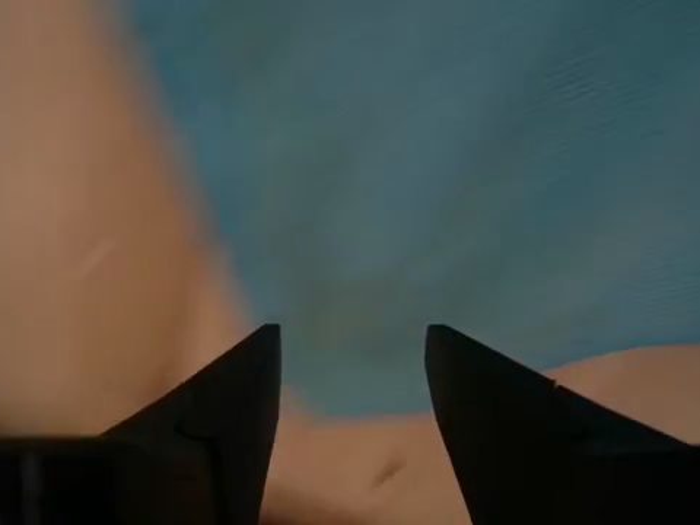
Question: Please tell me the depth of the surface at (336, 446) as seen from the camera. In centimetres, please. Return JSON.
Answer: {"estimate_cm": 17.9}

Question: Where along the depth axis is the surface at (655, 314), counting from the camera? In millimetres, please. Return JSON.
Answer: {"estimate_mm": 145}

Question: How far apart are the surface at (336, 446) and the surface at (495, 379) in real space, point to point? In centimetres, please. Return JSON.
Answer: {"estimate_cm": 11.8}

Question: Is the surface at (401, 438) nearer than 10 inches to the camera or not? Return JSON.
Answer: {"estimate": true}

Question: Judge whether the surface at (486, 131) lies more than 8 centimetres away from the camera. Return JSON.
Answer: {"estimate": true}

